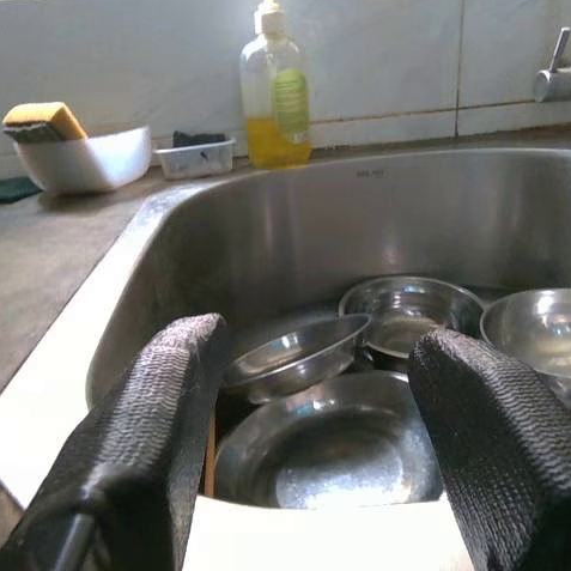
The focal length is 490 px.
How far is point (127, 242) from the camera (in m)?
0.346
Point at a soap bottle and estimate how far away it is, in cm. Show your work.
Position in the image: (274, 83)
Edge pixels: (242, 84), (305, 79)
Apparent span = √((305 - 242)² + (84 - 79)²) = 63 px
True span ≈ 6.7 cm
Distance = focal length × true span / apparent span = 490 × 6.7 / 63 = 52.1 cm
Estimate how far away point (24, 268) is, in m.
0.320
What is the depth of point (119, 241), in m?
0.351
